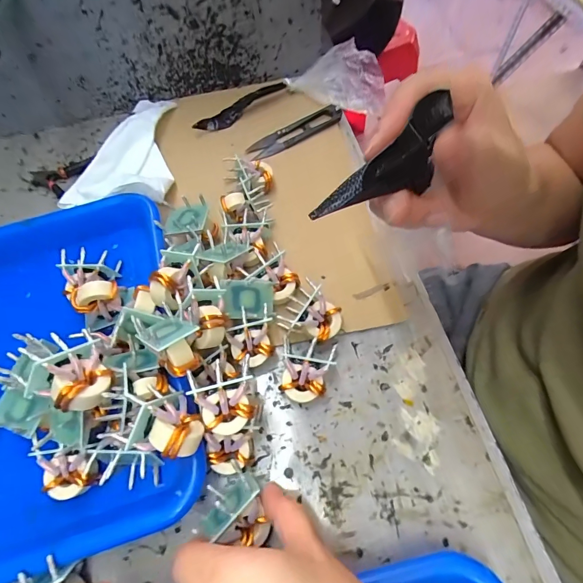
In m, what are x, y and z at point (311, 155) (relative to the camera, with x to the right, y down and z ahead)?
(0.021, -0.137, 0.371)

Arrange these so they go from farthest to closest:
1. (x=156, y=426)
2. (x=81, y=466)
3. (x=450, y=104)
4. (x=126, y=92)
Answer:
(x=126, y=92) > (x=81, y=466) > (x=156, y=426) > (x=450, y=104)

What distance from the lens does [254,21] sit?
0.36 meters

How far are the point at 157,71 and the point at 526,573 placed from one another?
497 mm

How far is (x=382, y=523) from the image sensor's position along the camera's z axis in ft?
0.72

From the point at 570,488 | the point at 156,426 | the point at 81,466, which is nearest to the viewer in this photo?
the point at 156,426

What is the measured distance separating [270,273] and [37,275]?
0.20 m

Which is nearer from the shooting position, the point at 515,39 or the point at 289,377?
the point at 289,377

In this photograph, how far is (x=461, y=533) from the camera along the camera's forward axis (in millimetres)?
214

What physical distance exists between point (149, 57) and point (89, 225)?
0.604ft

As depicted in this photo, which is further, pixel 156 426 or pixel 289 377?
pixel 289 377

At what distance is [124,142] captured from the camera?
0.35 metres

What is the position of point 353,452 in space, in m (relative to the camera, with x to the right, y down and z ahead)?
(0.040, 0.105, 0.239)

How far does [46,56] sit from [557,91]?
61.31 inches

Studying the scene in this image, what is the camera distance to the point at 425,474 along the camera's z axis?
230 millimetres

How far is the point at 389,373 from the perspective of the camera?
260mm

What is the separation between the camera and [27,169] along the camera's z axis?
1.216ft

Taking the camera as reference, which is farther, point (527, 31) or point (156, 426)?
point (527, 31)

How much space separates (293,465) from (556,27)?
1506mm

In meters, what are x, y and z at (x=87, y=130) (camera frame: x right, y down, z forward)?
(-0.221, -0.175, 0.398)

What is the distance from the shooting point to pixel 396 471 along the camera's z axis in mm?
232

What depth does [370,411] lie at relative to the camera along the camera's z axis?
25.0 centimetres

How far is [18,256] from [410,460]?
1.121 ft
